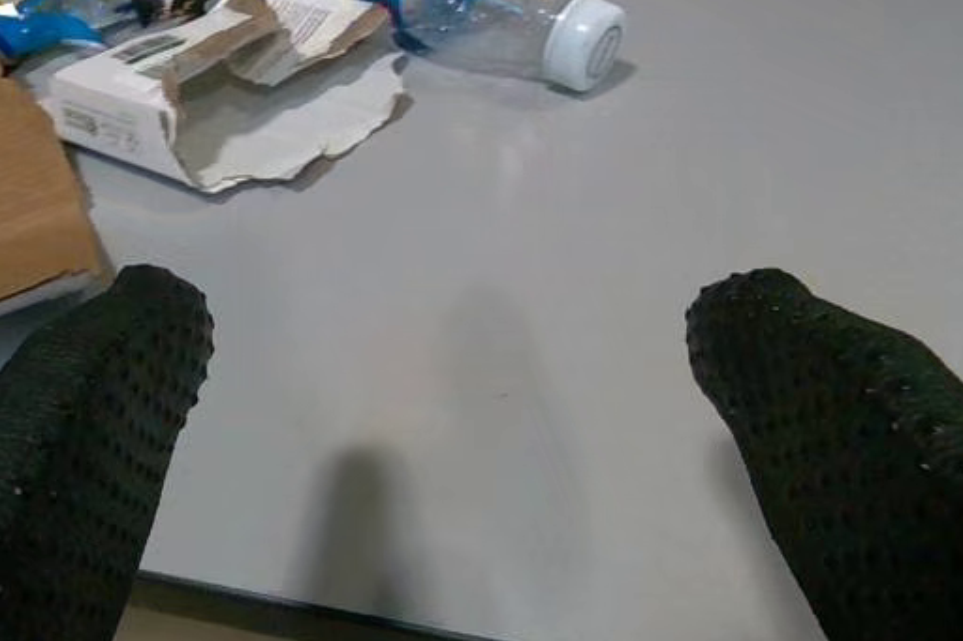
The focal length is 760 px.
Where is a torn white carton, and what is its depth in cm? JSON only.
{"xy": [217, 102], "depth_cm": 26.4}
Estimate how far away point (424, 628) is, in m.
0.132
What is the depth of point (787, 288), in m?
0.089
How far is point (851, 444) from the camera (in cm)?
7.1
